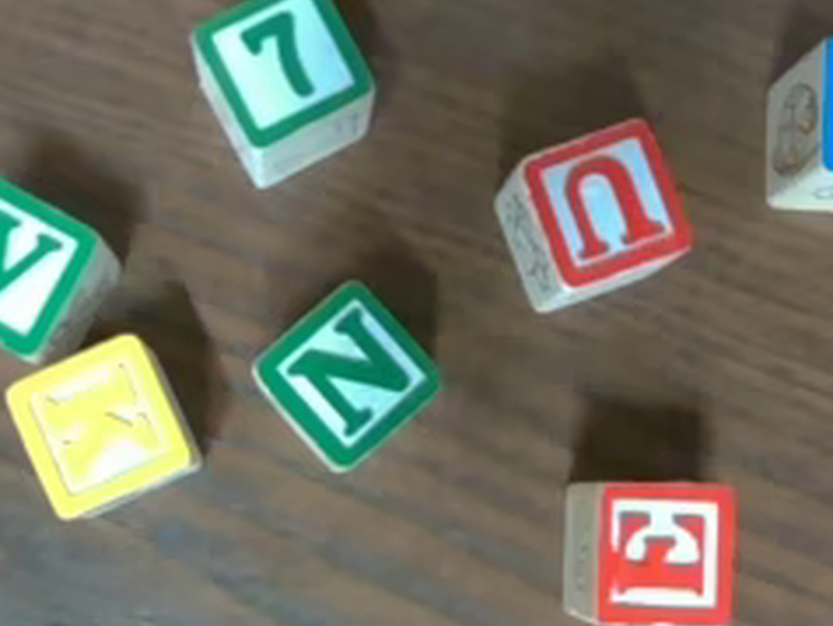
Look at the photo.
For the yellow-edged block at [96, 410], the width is 31 mm.
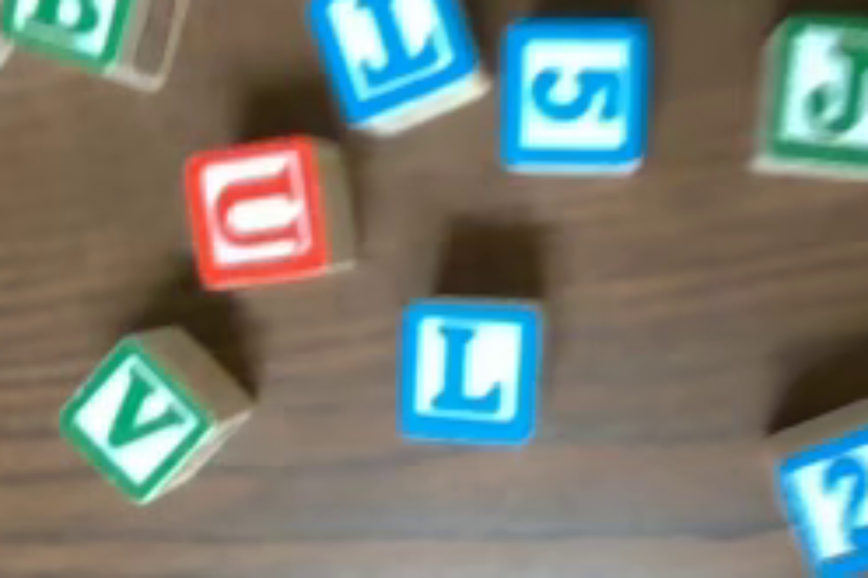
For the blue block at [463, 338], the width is 31 mm.
